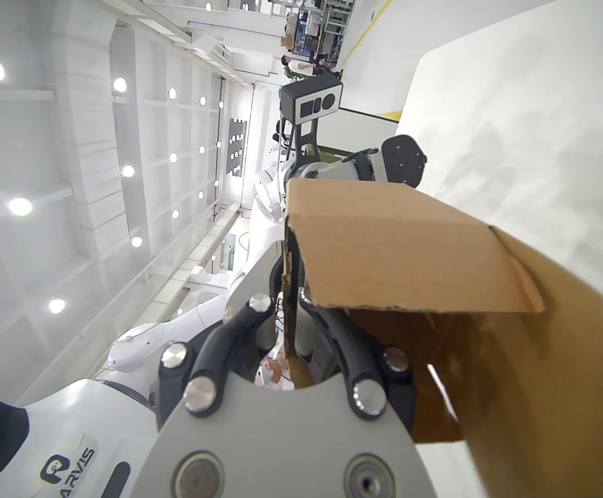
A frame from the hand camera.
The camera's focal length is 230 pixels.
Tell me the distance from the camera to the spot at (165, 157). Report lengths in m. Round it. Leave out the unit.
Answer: 4.7
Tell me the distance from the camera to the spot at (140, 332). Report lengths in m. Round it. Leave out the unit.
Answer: 0.5
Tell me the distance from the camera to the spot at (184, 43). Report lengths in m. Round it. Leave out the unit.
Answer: 4.0
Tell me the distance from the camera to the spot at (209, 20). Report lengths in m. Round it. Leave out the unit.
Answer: 4.0
